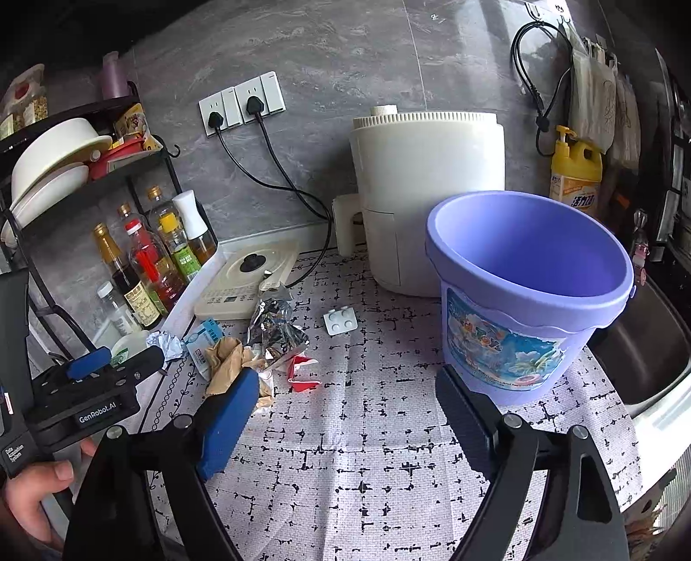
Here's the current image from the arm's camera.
Is the silver foil wrapper at (x=277, y=328) at less than 200 mm from the camera? Answer: no
Is the red scrap at (x=303, y=386) at less than 200 mm from the camera? Answer: no
Is the point at (x=342, y=446) at less than 500 mm from the camera? Answer: yes
Is the white blister pack at (x=340, y=320) at less than 600 mm from the camera? Answer: yes
Is the crumpled brown paper bag at (x=229, y=358) at less than 640 mm from the camera? Answer: yes
Is the point at (x=356, y=331) at less than 200 mm from the camera? Answer: no
For my depth test, please say which of the point at (x=282, y=395) and the point at (x=246, y=483) is the farther object. Answer: the point at (x=282, y=395)
